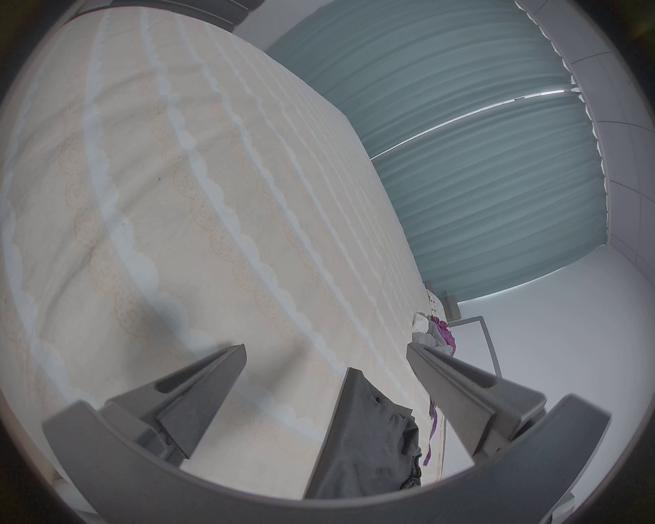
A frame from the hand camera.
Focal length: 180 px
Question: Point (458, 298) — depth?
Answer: ~64.5 inches.

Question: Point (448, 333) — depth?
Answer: ~23.3 inches.

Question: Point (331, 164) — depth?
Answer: ~14.7 inches.

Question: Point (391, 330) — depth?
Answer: ~14.4 inches.

